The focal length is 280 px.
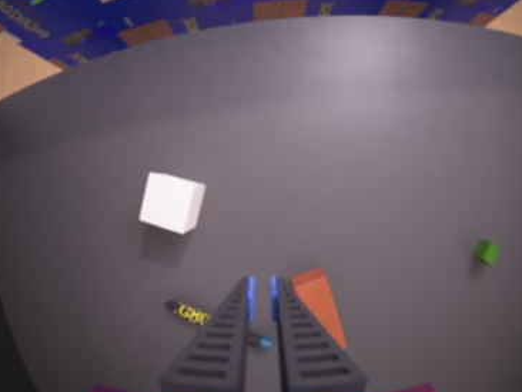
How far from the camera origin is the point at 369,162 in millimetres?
285

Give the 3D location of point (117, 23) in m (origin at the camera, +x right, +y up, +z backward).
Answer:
(-0.296, 0.346, -0.439)

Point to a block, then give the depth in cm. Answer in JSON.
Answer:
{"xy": [320, 301], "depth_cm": 25.9}

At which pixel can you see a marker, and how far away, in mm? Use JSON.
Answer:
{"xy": [201, 318], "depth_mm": 282}

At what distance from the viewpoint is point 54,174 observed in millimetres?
295

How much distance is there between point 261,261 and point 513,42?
1.714 feet

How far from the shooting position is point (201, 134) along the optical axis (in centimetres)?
28.9

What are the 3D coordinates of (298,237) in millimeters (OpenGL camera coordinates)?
(40, -44, -290)

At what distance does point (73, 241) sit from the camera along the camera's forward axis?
0.298m

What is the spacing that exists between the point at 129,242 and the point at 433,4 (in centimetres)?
76.5

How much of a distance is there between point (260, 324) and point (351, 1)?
62.0 cm

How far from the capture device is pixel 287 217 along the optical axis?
29.0 centimetres

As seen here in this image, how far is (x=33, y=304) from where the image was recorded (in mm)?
304

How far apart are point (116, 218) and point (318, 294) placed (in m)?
0.237

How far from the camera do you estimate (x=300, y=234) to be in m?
0.290

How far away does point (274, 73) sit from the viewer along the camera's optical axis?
284 mm
